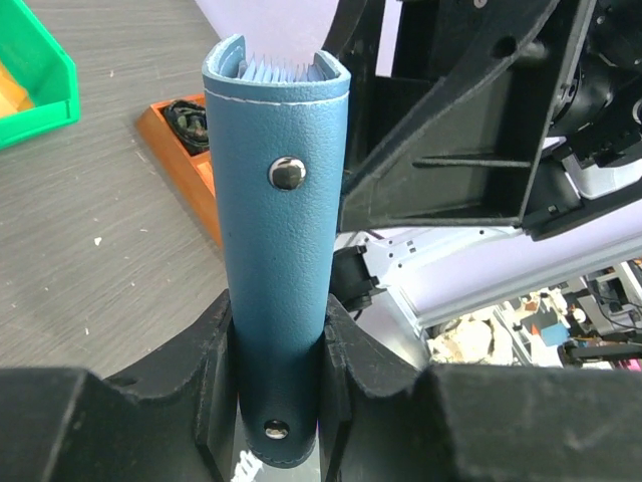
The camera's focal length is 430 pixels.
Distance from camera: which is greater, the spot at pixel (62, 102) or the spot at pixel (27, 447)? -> My answer is the spot at pixel (62, 102).
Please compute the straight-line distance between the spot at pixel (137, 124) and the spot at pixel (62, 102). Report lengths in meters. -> ~0.131 meters
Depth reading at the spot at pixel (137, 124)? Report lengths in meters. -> It's 0.583 meters away.
